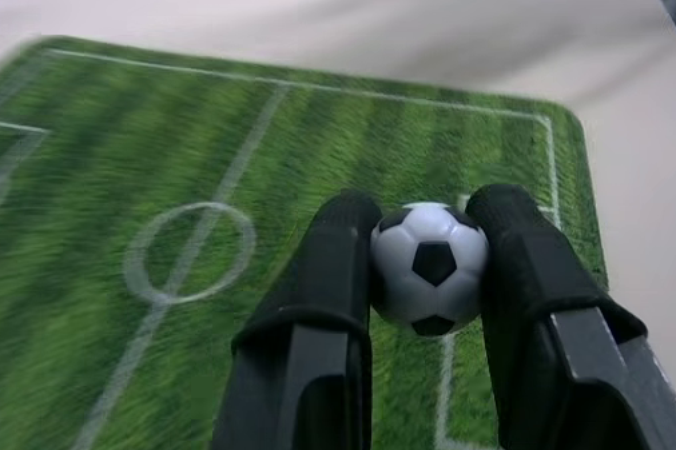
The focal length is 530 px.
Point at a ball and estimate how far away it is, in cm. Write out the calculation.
Pixel: (429, 250)
Edges: (429, 203), (429, 335)
Span in the image = 335 - 203 = 132 px
True span ~ 2.1 cm
Distance from the camera = focal length * true span / span in the image = 530 * 2.1 / 132 = 8.4 cm
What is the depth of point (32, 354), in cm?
12.7
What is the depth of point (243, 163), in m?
0.18
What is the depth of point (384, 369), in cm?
12.4
